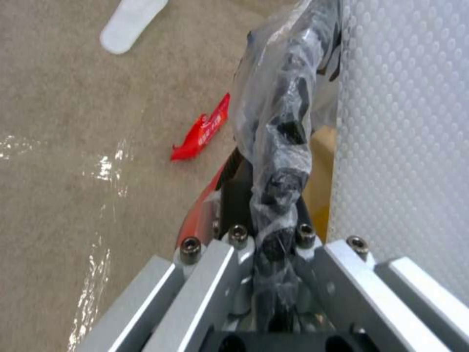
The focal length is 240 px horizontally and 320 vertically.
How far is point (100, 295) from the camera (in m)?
0.43
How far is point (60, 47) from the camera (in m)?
0.60
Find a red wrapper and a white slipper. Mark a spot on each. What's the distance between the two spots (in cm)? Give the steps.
Red wrapper: at (205, 126), depth: about 59.7 cm
White slipper: at (134, 15), depth: about 70.8 cm
Difference across the image: about 34.8 cm
Depth difference = 70.8 - 59.7 = 11.1 cm
Straight-line distance = sqrt(difference across the image^2 + depth difference^2) = sqrt(34.8^2 + 11.1^2) = 36.5 cm
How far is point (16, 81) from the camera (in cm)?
53.3
